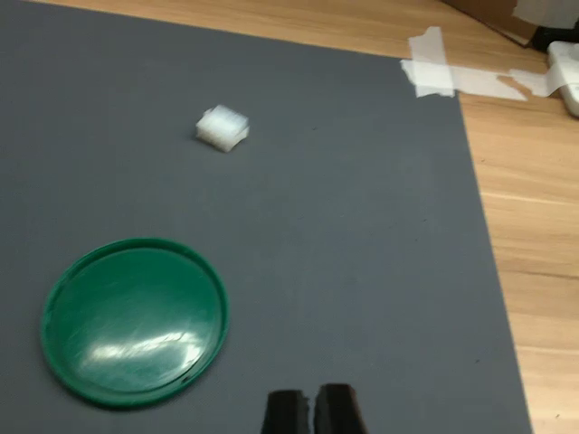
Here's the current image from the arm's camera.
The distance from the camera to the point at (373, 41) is 0.459 meters.
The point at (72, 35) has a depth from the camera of 0.403 meters.
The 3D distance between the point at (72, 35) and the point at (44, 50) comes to 0.025 meters.
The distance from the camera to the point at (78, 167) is 0.328 meters.
